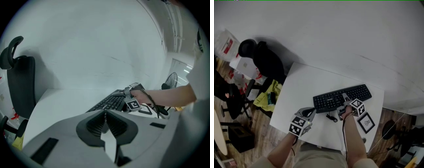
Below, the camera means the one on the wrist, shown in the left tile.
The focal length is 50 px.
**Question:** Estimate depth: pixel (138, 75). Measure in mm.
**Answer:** 614 millimeters

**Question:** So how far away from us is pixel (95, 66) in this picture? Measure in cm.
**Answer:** 35 centimeters

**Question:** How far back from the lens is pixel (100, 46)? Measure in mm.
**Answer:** 298 millimeters

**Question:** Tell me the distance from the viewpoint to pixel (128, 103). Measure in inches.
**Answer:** 8 inches

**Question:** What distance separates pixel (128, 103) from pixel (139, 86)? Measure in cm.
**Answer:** 12 centimeters

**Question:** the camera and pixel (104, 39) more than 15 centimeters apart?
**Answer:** Yep

